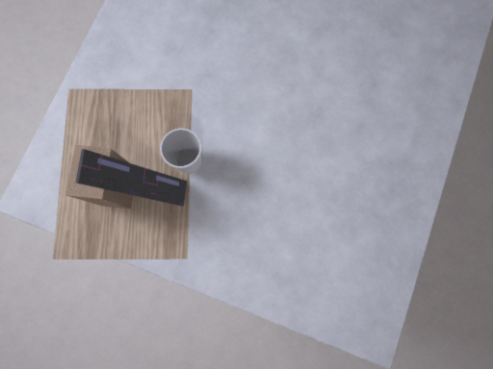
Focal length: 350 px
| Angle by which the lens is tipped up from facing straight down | 10 degrees |
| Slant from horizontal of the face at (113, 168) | 56 degrees |
